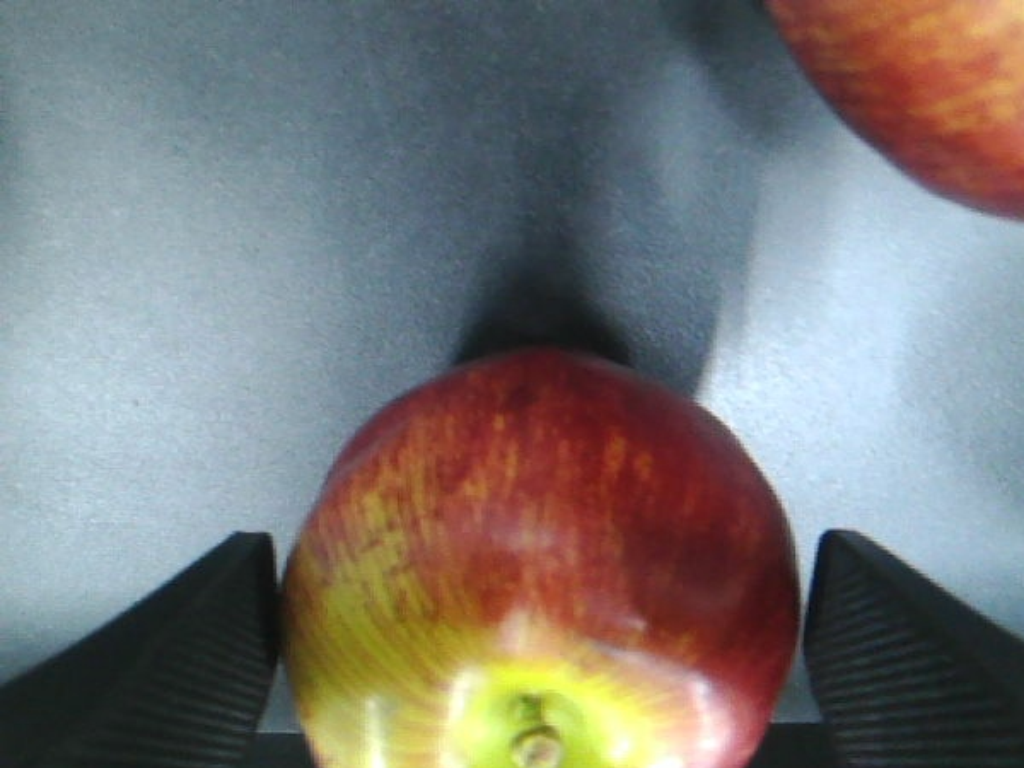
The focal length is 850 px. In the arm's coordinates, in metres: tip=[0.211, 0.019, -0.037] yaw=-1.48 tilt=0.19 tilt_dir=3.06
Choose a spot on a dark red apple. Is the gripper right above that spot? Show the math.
Dark red apple: at (540, 579)
Spot straight below the gripper: (548, 601)
Error right in the image ≈ -0.001 m
Error up in the image ≈ 0.020 m
Image right, in the arm's axes = (cos(yaw), sin(yaw)) = (cos(-1.48), sin(-1.48)) = (0.091, -0.996)
Image up, in the arm's axes = (-sin(yaw), cos(yaw)) = (0.996, 0.091)
Move = error right × image right + error up × image up = -0.001 × (0.091, -0.996) + 0.020 × (0.996, 0.091) = (0.020, 0.003) m
Target = tip + move = (0.211, 0.019) + (0.020, 0.003) = (0.231, 0.022) m
Length of the move = √(0.020² + 0.003²) = 0.02022 m
Lined up (within 0.02 m)? 0.02022 ≥ 0.02, so no
